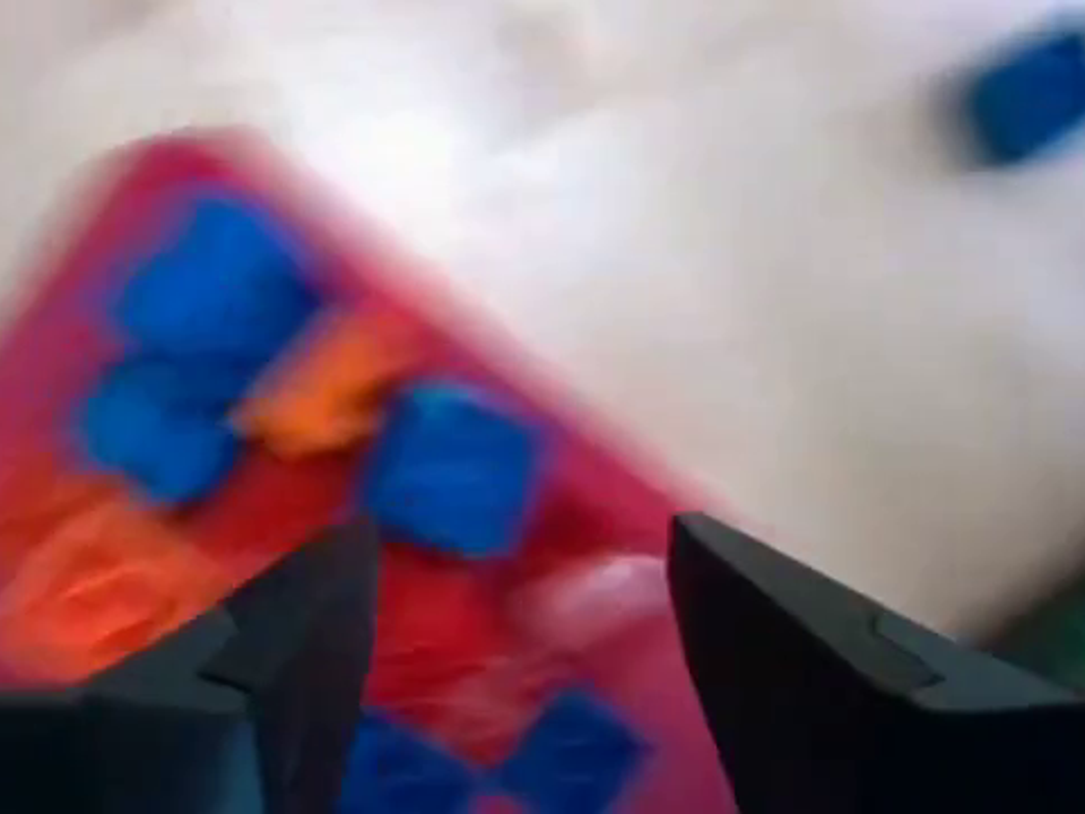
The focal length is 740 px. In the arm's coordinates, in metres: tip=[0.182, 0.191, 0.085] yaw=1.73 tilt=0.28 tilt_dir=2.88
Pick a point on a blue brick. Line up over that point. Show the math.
Blue brick: at (220, 297)
Spot straight below the gripper: (482, 479)
Offset right in the picture ≈ -0.050 m
Offset up in the picture ≈ 0.036 m
Picture right, in the arm's axes = (cos(yaw), sin(yaw)) = (cos(1.73), sin(1.73)) = (-0.159, 0.987)
Picture up, in the arm's axes = (-sin(yaw), cos(yaw)) = (-0.987, -0.159)
Move = offset right × picture right + offset up × picture up = -0.050 × (-0.159, 0.987) + 0.036 × (-0.987, -0.159) = (-0.028, -0.055) m
New position = tip + move = (0.182, 0.191) + (-0.028, -0.055) = (0.154, 0.136) m
Distance to move = √((-0.028)² + (-0.055)²) = 0.062 m
Lined up to begin with (within 0.02 m)? 0.062 ≥ 0.02, so no
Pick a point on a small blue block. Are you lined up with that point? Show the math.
Small blue block: at (457, 453)
Spot straight below the gripper: (482, 479)
Offset right in the picture ≈ -0.005 m
Offset up in the picture ≈ 0.006 m
Picture right, in the arm's axes = (cos(yaw), sin(yaw)) = (cos(1.73), sin(1.73)) = (-0.159, 0.987)
Picture up, in the arm's axes = (-sin(yaw), cos(yaw)) = (-0.987, -0.159)
Move = offset right × picture right + offset up × picture up = -0.005 × (-0.159, 0.987) + 0.006 × (-0.987, -0.159) = (-0.005, -0.006) m
New position = tip + move = (0.182, 0.191) + (-0.005, -0.006) = (0.177, 0.185) m
Distance to move = √((-0.005)² + (-0.006)²) = 0.008 m
Lined up (within 0.02 m)? 0.008 < 0.02, so yes
